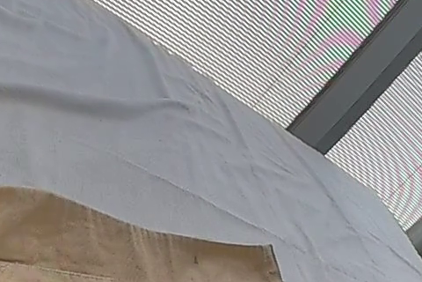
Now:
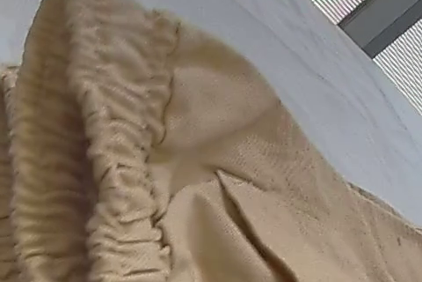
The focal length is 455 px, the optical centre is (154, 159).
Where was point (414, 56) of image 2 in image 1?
[380, 109]
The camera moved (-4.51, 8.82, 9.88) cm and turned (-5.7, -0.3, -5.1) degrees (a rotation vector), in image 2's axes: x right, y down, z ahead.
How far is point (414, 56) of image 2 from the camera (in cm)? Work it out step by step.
Match in image 1: (380, 109)
Lens distortion: too large to triangulate
Estimated depth ≈ 137.4 cm
